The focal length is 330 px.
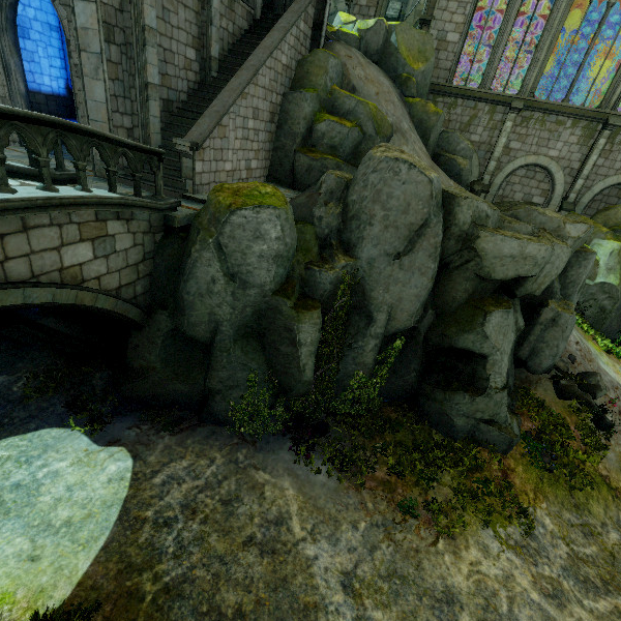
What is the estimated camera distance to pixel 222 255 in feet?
26.8

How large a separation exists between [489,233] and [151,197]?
9.07 m

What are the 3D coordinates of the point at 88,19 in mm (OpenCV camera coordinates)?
(-5548, -7271, 8512)

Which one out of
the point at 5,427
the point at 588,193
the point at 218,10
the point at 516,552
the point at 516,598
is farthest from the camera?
the point at 588,193

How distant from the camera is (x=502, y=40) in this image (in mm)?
18355

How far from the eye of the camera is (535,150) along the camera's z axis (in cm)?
1964

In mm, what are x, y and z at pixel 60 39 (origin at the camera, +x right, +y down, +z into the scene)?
(-10041, -10857, 13669)

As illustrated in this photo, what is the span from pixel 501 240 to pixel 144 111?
1106 cm

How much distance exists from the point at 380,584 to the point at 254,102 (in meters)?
14.6

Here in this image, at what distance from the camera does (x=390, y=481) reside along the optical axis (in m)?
9.68

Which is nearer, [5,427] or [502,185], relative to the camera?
[5,427]

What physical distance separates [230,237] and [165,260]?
1.88m

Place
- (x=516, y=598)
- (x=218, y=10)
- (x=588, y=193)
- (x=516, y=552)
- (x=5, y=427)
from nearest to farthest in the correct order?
(x=516, y=598), (x=516, y=552), (x=5, y=427), (x=218, y=10), (x=588, y=193)

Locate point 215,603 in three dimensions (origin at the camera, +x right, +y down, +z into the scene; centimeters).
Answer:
(-185, 574, 633)

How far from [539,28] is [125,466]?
63615 millimetres

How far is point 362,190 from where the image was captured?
934 cm

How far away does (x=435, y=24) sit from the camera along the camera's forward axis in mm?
19056

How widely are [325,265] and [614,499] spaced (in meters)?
12.1

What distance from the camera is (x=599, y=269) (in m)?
16.9

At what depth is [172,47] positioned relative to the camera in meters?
10.7

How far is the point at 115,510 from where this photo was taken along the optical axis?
7.54 meters

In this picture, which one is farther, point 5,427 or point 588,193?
point 588,193

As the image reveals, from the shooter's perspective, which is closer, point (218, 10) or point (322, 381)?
point (322, 381)
